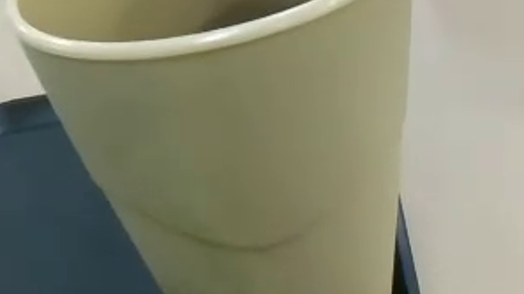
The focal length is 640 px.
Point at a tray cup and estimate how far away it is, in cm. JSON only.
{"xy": [242, 201], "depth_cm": 12.0}
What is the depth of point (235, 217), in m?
0.12
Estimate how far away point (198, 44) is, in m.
0.09
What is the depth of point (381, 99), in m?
0.12
